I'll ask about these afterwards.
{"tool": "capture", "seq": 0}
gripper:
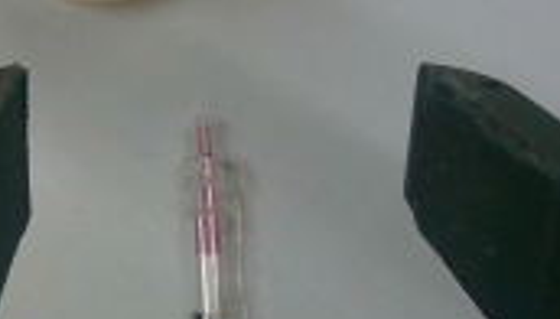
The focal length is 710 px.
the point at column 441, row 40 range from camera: 0.215 metres
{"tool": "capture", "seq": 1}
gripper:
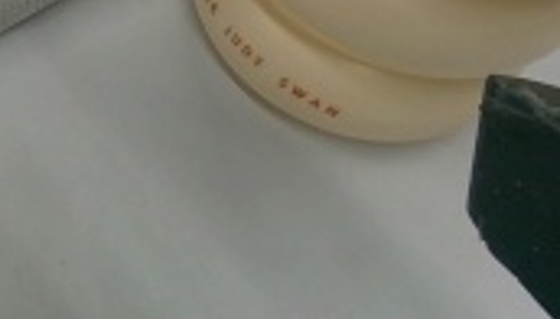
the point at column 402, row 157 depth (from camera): 0.211 metres
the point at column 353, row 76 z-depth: 0.177 metres
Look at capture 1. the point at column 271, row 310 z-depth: 0.178 metres
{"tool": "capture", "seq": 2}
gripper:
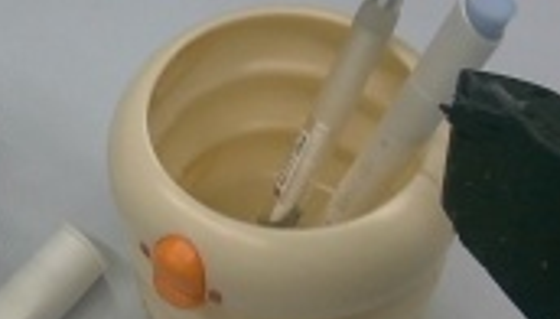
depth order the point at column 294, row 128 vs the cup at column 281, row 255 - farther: the point at column 294, row 128
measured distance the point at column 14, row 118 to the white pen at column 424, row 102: 0.210 metres
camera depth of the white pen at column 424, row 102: 0.179 metres
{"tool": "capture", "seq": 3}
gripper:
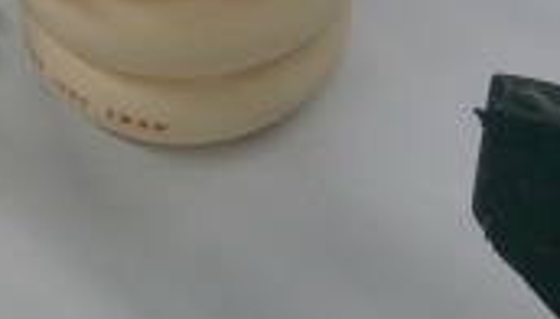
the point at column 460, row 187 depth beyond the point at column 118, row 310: 0.030 metres
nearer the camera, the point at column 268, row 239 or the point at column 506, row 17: the point at column 268, row 239
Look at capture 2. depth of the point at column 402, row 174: 0.202 metres
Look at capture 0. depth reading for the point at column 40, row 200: 0.204 metres
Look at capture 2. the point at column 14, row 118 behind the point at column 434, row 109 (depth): 0.137 metres
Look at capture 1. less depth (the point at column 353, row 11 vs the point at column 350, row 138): the point at column 353, row 11
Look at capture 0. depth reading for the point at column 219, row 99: 0.210 metres
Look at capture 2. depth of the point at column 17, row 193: 0.293 metres
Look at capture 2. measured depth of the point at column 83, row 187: 0.297 metres
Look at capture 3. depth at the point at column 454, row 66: 0.237 metres
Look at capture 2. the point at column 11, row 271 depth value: 0.272 metres
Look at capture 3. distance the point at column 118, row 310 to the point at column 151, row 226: 0.025 metres
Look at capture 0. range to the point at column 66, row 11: 0.214 metres
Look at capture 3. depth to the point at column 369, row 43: 0.239 metres
